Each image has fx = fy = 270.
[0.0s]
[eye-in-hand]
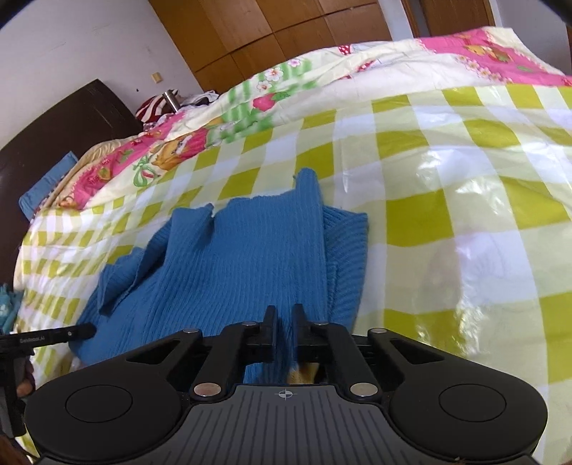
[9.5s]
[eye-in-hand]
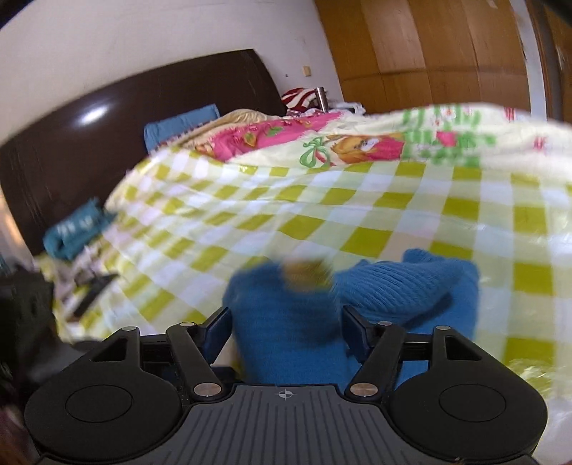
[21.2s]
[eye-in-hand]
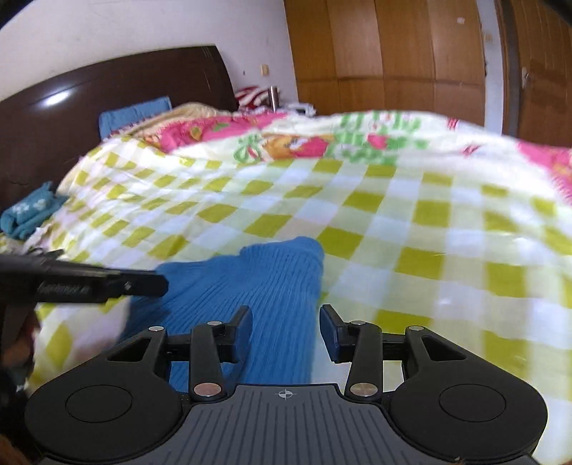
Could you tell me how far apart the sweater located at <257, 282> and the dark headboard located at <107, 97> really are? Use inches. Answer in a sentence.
A straight line from the sweater located at <257, 282> to the dark headboard located at <107, 97> would be 49.5 inches long.
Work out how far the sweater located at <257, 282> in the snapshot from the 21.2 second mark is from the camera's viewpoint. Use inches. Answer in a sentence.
The sweater located at <257, 282> in the snapshot from the 21.2 second mark appears at a camera distance of 9.1 inches.
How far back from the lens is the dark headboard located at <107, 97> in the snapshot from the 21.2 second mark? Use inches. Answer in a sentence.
Looking through the camera, the dark headboard located at <107, 97> in the snapshot from the 21.2 second mark is about 34.4 inches away.
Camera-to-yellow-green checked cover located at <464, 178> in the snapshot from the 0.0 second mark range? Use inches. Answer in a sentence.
The camera sees the yellow-green checked cover located at <464, 178> in the snapshot from the 0.0 second mark at a depth of 7.5 inches.
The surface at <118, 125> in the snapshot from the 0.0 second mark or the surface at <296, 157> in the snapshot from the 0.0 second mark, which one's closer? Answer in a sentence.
Of the surface at <296, 157> in the snapshot from the 0.0 second mark and the surface at <118, 125> in the snapshot from the 0.0 second mark, the lower depth value goes to the surface at <296, 157> in the snapshot from the 0.0 second mark.
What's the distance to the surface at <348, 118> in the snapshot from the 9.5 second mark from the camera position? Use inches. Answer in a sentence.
The distance between the lens and the surface at <348, 118> in the snapshot from the 9.5 second mark is 43.0 inches.
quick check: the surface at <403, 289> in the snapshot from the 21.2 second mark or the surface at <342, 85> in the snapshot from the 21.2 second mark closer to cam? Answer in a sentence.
Looking at the surface at <403, 289> in the snapshot from the 21.2 second mark and the surface at <342, 85> in the snapshot from the 21.2 second mark, what sits nearer the lens is the surface at <403, 289> in the snapshot from the 21.2 second mark.
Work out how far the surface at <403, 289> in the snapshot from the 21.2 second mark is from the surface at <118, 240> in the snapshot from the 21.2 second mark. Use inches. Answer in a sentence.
Going straight from the surface at <403, 289> in the snapshot from the 21.2 second mark to the surface at <118, 240> in the snapshot from the 21.2 second mark covers 19.1 inches.
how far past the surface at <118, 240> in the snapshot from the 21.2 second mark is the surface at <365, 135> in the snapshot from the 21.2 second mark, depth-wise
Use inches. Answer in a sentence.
The depth of the surface at <365, 135> in the snapshot from the 21.2 second mark exceeds that of the surface at <118, 240> in the snapshot from the 21.2 second mark by 11.3 inches.
